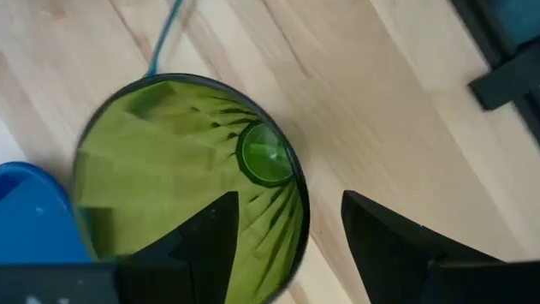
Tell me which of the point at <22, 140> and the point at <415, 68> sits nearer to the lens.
the point at <415, 68>
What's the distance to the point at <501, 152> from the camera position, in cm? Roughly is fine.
21 centimeters
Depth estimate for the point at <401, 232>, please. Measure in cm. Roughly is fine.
7 centimeters
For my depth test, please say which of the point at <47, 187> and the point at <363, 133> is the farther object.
the point at <47, 187>
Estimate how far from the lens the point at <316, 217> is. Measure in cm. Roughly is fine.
25 centimeters
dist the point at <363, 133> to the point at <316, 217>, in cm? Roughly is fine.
8 centimeters
